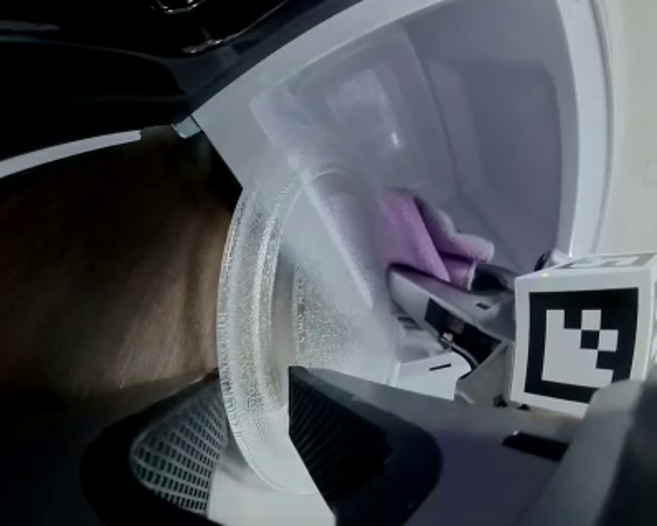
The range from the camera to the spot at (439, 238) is 0.198 m.
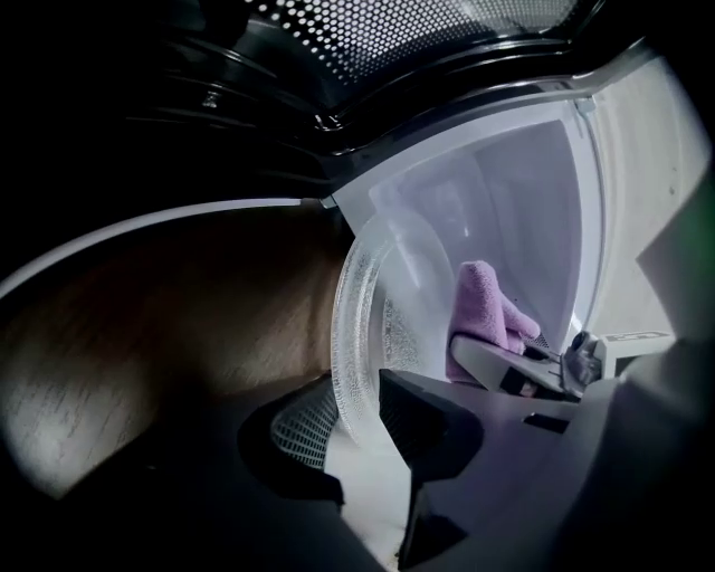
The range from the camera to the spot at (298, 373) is 0.092 m.
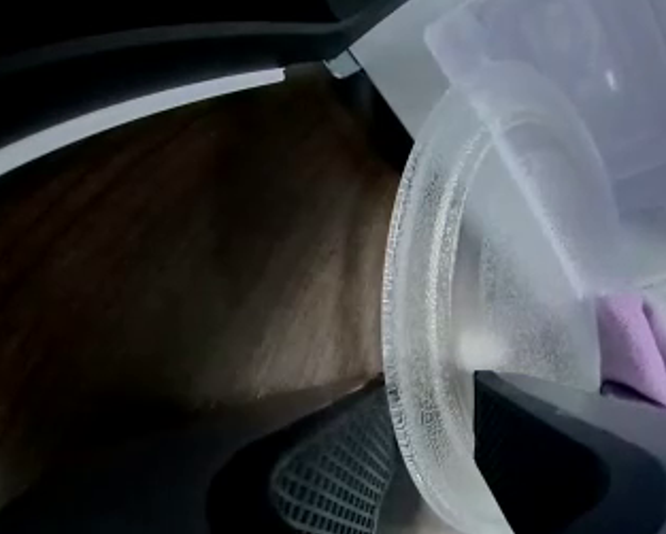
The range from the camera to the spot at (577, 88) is 0.256 m.
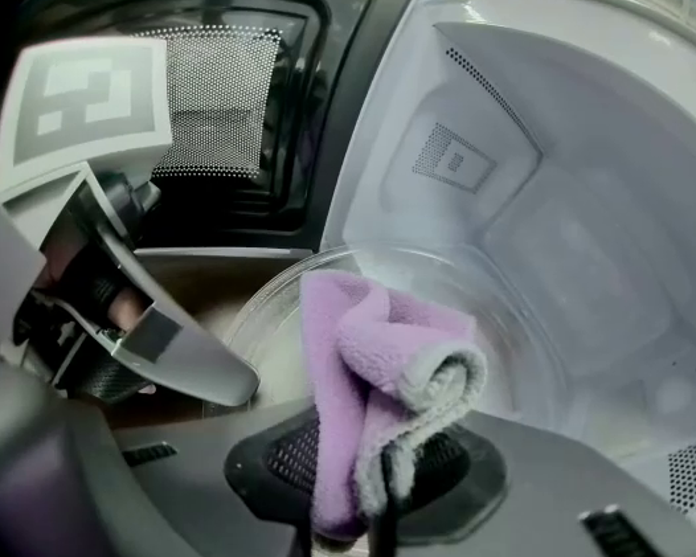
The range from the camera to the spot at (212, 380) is 0.074 m.
